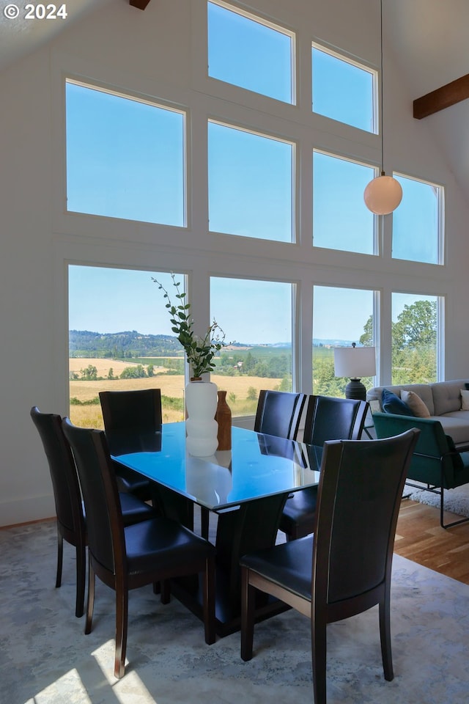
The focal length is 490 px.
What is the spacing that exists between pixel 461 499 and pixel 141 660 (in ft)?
10.1

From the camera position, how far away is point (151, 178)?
443 cm

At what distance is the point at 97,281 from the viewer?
4133 millimetres

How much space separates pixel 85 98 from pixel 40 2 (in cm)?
125

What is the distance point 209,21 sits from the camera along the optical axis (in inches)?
187

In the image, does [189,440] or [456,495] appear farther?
[456,495]

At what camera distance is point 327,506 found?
1583 millimetres

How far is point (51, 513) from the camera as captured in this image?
3.83 m

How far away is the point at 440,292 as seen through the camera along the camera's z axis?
6.99m

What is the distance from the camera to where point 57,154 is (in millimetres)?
3873

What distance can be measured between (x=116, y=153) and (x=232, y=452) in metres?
3.01

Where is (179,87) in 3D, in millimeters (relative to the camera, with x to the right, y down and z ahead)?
(-508, -2424, 4461)

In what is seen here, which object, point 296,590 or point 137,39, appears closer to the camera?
point 296,590

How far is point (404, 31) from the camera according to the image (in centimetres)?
598

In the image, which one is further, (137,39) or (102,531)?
(137,39)

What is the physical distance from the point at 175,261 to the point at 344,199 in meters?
2.54

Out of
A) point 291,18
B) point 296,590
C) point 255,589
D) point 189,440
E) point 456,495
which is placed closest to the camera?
point 296,590

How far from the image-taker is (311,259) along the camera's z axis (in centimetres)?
543

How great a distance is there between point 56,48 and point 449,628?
4.67 meters

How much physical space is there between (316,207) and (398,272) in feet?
5.15

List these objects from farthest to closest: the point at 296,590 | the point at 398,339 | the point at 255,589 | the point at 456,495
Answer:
the point at 398,339
the point at 456,495
the point at 255,589
the point at 296,590

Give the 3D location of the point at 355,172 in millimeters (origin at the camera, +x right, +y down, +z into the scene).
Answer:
(1487, -2197, 5961)

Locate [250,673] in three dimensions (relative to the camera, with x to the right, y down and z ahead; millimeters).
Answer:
(65, 1263, 1911)
